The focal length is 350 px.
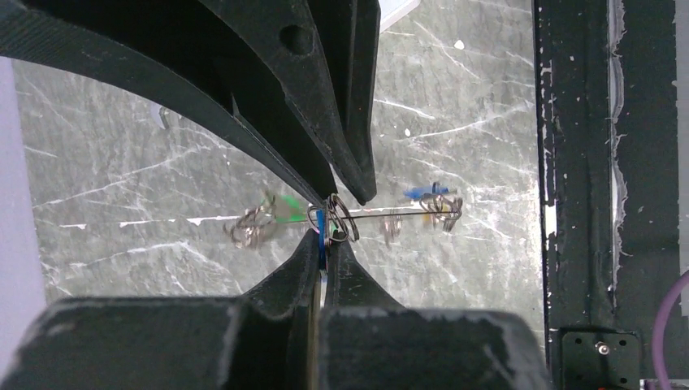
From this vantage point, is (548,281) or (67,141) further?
(67,141)

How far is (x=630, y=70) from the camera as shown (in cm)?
33.6

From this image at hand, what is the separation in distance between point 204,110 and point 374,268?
0.340 meters

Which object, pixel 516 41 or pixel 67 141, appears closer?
pixel 516 41

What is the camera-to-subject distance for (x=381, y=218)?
409mm

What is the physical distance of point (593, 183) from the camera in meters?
0.355

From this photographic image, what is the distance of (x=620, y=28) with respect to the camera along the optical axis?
13.21 inches

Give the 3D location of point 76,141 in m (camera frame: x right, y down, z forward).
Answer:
(-0.386, -0.080, 0.502)

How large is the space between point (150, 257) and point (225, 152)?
0.190 meters

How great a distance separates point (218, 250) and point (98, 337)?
458mm

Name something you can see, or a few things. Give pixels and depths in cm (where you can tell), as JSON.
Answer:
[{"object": "black frame rail", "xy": [613, 162], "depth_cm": 34.6}, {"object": "keyring", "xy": [351, 227]}]

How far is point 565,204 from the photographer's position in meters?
0.363

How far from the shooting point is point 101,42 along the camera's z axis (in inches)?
2.94

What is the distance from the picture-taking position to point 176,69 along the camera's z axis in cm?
8.8

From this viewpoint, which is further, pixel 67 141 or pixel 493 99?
pixel 67 141

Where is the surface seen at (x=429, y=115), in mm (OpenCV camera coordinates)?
(95, -90, 387)

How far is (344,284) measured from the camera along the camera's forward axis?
88 mm

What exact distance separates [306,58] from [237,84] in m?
0.027
